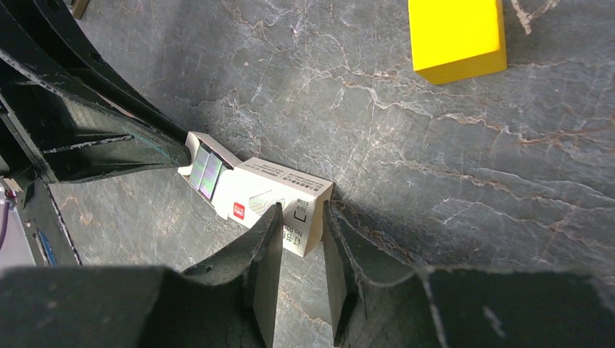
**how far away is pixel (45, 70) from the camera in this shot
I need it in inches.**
About 6.3 in.

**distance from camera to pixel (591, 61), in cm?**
About 9.6 cm.

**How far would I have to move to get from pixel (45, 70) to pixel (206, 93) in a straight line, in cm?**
About 8.3 cm.

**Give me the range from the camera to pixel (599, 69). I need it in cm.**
About 9.5 cm.

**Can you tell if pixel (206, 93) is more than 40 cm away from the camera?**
No.

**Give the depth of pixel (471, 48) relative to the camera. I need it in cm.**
About 9.3 cm.

